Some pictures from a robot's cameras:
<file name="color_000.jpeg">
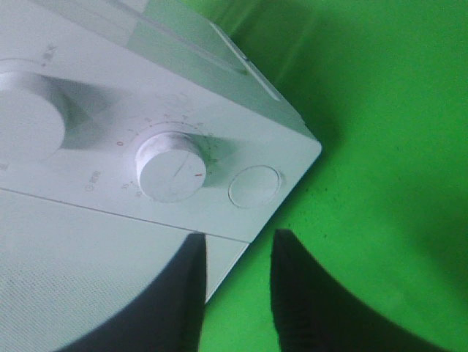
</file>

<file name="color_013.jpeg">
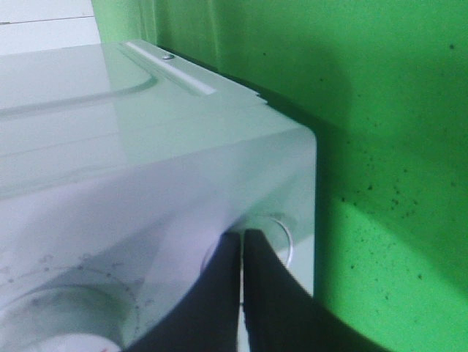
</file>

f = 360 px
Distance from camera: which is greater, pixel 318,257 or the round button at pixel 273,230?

Pixel 318,257

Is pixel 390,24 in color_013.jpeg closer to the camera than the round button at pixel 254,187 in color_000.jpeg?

Yes

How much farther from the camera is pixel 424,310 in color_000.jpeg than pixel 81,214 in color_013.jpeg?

7.4 cm

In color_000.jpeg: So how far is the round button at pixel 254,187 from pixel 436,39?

13.9 cm

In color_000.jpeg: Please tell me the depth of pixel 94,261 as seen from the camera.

23.8 cm

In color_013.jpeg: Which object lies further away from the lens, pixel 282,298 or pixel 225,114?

Pixel 225,114

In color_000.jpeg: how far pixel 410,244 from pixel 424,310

3.1 cm

